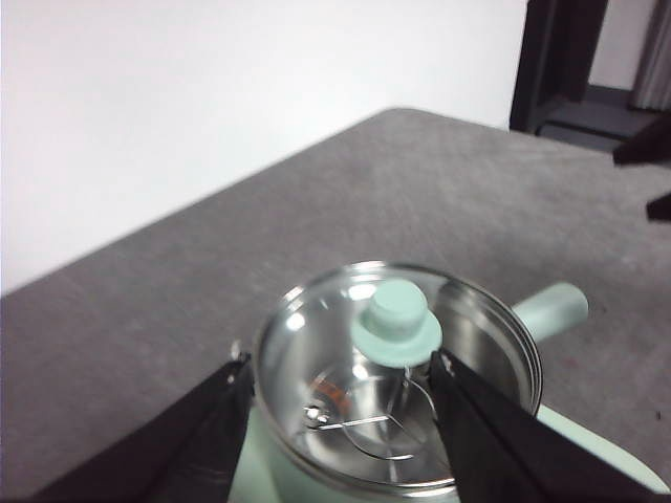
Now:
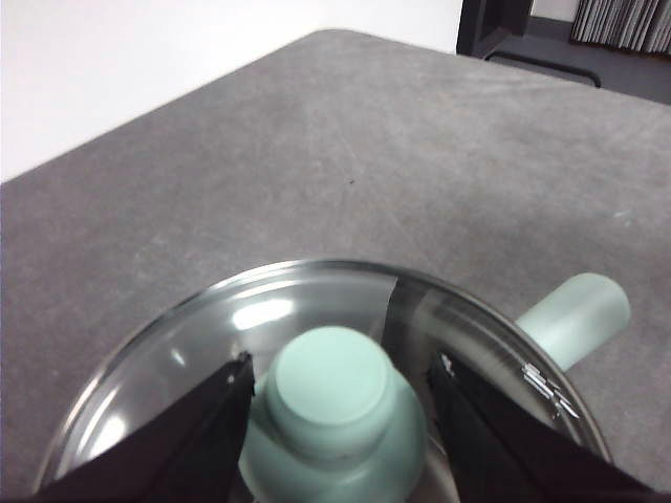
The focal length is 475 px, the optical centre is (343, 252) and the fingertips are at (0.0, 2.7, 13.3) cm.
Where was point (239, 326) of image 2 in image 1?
[351, 296]
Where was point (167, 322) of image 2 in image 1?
[317, 283]
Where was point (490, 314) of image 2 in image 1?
[488, 296]
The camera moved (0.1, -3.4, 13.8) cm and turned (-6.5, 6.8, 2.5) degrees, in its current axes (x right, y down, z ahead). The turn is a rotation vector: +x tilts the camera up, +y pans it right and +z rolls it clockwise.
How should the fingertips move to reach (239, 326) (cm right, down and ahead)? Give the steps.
Same point in image 1: (351, 296)
Lens distortion: small
Corrected for the turn = (351, 296) rotated by (6.5, -6.8, -2.5) degrees = (295, 243)
Parallax in y = 243 - 326 = -83 px
Pixels from centre = 243 - 252 = -9 px
Depth = (focal length * move down - pixels from centre * move ahead) / parallax = (475 * (-3.4) - (-9) * 13.8) / (-83) = (-1615 - (-124.2)) / (-83) = -1490.8 / (-83) = 18.0 cm
Right of the camera = (x - centre x) * depth / focal length = (239 - 343) * 18.0 / 475 = -3.9 cm
Down from the camera = (y - centre y) * depth / focal length = (326 - 252) * 18.0 / 475 = 2.8 cm
Offset = (right, down, depth) - fingertips = (-3.9, 2.8, 18.0) - (0.0, 2.7, 13.3) = (-3.9, 0.1, 4.7) cm
Would the fingertips close on that exact spot? no
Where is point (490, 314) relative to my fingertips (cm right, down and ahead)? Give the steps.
Same point in image 1: (488, 296)
Lens distortion: small
Corrected for the turn = (488, 296) rotated by (6.5, -6.8, -2.5) degrees = (428, 237)
Parallax in y = 237 - 314 = -77 px
Pixels from centre = 237 - 252 = -15 px
Depth = (focal length * move down - pixels from centre * move ahead) / parallax = (475 * (-3.4) - (-15) * 13.8) / (-77) = (-1615 - (-207)) / (-77) = -1408 / (-77) = 18.3 cm
Right of the camera = (x - centre x) * depth / focal length = (490 - 343) * 18.3 / 475 = 5.7 cm
Down from the camera = (y - centre y) * depth / focal length = (314 - 252) * 18.3 / 475 = 2.4 cm
Offset = (right, down, depth) - fingertips = (5.7, 2.4, 18.3) - (0.0, 2.7, 13.3) = (5.7, -0.3, 5.0) cm
Would the fingertips close on that exact spot? no
